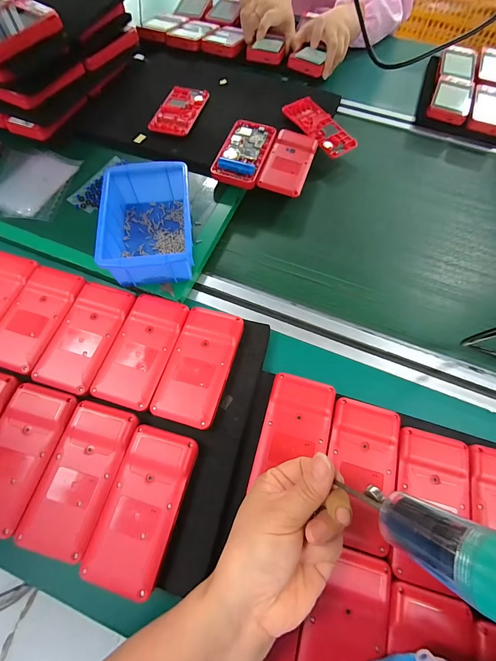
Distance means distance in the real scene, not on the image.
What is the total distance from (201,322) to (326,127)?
1.259 ft

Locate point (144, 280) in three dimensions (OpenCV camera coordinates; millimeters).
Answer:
(-118, -57, 342)

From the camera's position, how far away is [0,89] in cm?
41.5

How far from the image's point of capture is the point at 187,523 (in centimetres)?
25.9

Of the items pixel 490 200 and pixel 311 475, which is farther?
pixel 490 200

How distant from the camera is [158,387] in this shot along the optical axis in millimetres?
296

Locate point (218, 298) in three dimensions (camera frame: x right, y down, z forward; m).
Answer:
(-0.037, -0.039, 0.368)

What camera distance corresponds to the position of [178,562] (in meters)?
0.247

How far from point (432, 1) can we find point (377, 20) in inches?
35.25

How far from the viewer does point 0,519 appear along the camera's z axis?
25.1cm

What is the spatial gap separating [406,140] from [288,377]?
490 mm

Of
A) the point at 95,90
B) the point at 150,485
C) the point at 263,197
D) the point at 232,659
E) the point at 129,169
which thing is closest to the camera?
the point at 232,659

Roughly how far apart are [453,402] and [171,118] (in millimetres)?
546

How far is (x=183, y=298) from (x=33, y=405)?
0.600 feet

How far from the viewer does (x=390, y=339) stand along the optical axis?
13.94 inches

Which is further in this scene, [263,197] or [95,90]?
[95,90]

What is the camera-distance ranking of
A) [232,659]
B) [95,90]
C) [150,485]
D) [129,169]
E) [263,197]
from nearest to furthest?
[232,659] < [150,485] < [129,169] < [263,197] < [95,90]

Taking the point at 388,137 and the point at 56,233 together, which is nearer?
the point at 56,233

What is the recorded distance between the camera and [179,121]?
45.8 centimetres

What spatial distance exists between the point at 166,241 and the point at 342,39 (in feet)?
1.695

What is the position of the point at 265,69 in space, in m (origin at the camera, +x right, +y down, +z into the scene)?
(0.033, -0.481, 0.550)

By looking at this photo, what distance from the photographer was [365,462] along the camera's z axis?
0.271m

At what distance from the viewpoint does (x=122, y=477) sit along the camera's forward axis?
10.37 inches
